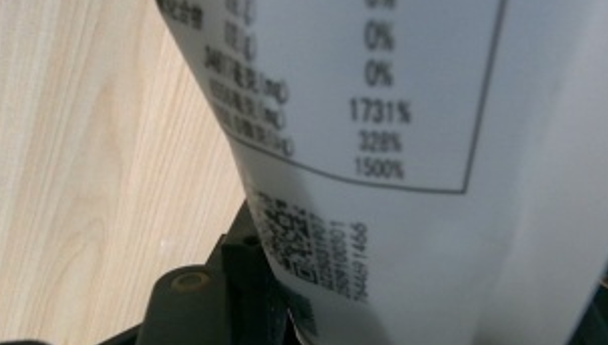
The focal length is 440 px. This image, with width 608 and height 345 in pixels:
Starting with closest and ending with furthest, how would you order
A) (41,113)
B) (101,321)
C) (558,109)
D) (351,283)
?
1. (558,109)
2. (351,283)
3. (41,113)
4. (101,321)

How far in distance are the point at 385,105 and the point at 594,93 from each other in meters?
0.02

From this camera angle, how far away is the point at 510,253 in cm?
5.8

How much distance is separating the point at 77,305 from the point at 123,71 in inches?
5.44

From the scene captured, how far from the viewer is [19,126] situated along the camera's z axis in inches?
7.00

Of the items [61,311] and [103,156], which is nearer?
[103,156]

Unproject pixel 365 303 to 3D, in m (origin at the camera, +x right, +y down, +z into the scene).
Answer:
(0.010, 0.021, 0.070)

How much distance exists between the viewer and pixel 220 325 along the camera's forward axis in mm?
62

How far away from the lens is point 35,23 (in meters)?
0.17

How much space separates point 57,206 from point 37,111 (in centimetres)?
5.1

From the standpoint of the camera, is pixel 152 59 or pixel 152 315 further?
pixel 152 59

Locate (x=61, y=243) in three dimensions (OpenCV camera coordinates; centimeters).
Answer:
(-11.9, 3.5, 22.4)

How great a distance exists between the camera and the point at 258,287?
79 mm

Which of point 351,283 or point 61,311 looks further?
point 61,311

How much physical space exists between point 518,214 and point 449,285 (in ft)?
0.05

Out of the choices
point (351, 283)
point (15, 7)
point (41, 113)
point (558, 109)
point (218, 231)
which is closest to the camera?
point (558, 109)

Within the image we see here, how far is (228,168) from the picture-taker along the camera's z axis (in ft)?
1.18

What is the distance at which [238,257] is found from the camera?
0.267 ft

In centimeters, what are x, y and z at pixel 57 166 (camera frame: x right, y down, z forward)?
(-10.9, -0.3, 20.3)

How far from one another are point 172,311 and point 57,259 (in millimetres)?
194

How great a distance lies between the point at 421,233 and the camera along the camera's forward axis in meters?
0.06

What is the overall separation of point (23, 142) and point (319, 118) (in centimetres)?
17.3

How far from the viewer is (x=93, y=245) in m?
0.25
